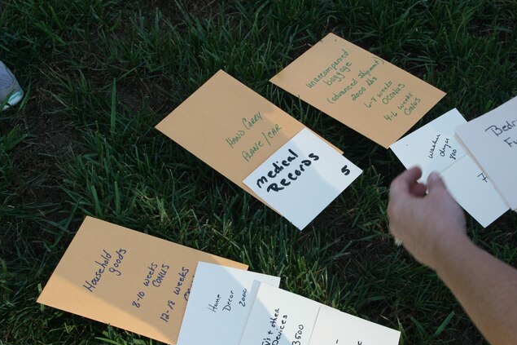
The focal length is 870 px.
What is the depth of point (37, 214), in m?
1.299
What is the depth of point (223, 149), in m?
1.336
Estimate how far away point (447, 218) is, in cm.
101.0
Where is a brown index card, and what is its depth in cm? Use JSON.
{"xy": [127, 279], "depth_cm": 124.2}
